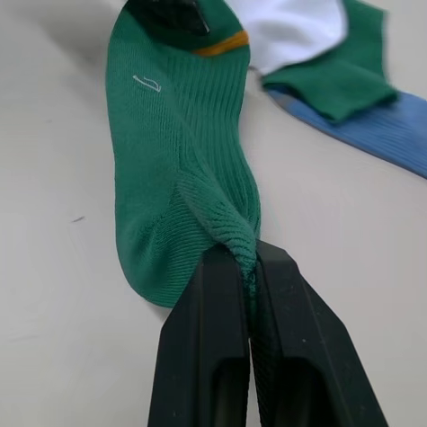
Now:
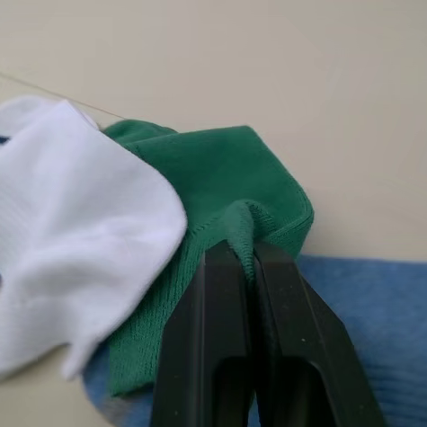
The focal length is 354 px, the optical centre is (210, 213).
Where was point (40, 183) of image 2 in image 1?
out of view
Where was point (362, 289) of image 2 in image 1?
[417, 101]
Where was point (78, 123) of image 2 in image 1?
out of view
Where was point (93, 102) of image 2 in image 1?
out of view
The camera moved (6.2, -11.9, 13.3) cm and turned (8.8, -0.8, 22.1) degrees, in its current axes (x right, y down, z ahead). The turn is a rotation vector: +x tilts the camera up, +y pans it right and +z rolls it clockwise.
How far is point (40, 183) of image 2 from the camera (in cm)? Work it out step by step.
Match in image 1: out of view, so can't triangulate
Depth by eye ≈ 14.0 cm
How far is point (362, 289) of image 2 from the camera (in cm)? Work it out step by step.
Match in image 1: (417, 101)
Lens distortion: small
With the camera's turn undone = (417, 101) rotated by (-8.8, 0.8, -22.1) degrees = (368, 90)
Parallax in y = 90 - 289 = -199 px
Pixels from centre = 90 - 213 = -123 px
Depth = (focal length * move down - pixels from centre * move ahead) / parallax = (354 * (-11.9) - (-123) * 13.3) / (-199) = (-4212.6 - (-1635.9)) / (-199) = -2576.7 / (-199) = 12.9 cm
